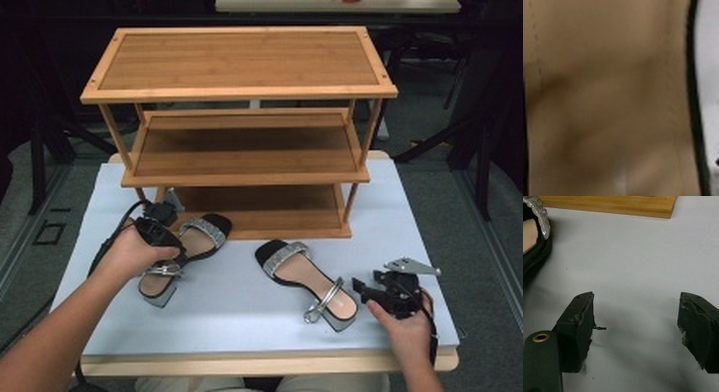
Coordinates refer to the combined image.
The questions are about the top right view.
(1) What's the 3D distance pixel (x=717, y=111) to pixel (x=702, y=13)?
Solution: 36 mm
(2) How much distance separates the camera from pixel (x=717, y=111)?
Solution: 162 mm
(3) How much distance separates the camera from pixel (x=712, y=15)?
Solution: 154 mm
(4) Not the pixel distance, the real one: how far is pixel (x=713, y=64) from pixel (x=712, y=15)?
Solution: 18 mm
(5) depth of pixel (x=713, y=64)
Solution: 158 mm
